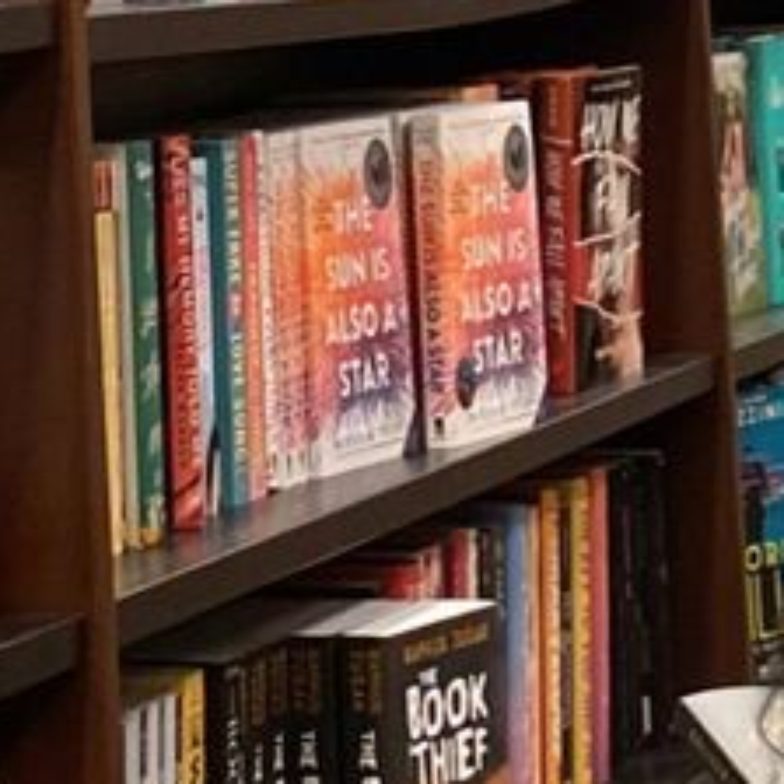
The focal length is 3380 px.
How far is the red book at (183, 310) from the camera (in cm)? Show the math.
Endpoints: (173, 135), (190, 534)
Real size ≈ 24.4 cm
Size in the image = √((190 − 173)² + (534 − 135)²) = 399 px
Depth = focal length × real size / size in the image = 3380 × 24.4 / 399 = 206.7 cm
